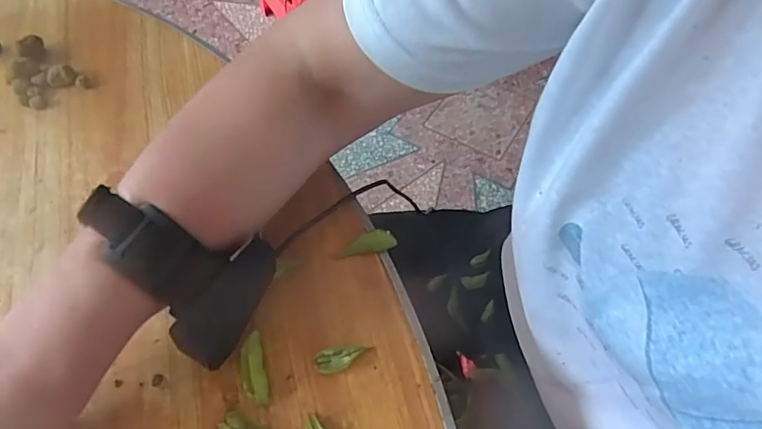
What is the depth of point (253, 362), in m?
0.299
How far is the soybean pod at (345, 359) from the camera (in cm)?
30.5
